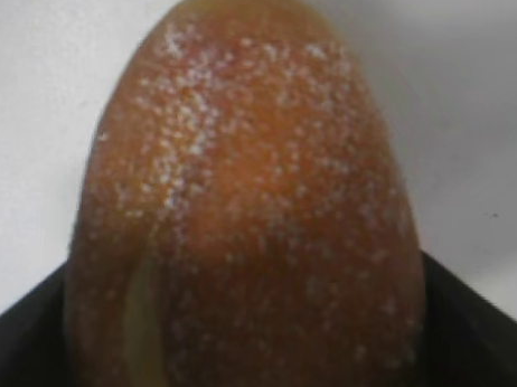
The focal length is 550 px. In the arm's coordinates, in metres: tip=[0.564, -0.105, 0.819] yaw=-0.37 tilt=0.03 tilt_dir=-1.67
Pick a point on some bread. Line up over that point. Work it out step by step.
Bread: pixel (246, 205)
Going straight down, the gripper lands at: (243, 286)
Error right in the picture ~ 0.000 m
Error up in the picture ~ 0.036 m
Picture right, in the arm's axes = (cos(yaw), sin(yaw)) = (cos(-0.37), sin(-0.37)) = (0.932, -0.362)
Picture up, in the arm's axes = (-sin(yaw), cos(yaw)) = (0.362, 0.932)
Move = error right * picture right + error up * picture up = 0.000 * (0.932, -0.362) + 0.036 * (0.362, 0.932) = (0.013, 0.034) m
Goal = tip + move = (0.564, -0.105) + (0.013, 0.034) = (0.577, -0.071) m
Length of the move = sqrt(0.013**2 + 0.034**2) = 0.036 m
Lined up already (within 0.02 m)? 0.036 >= 0.02, so no
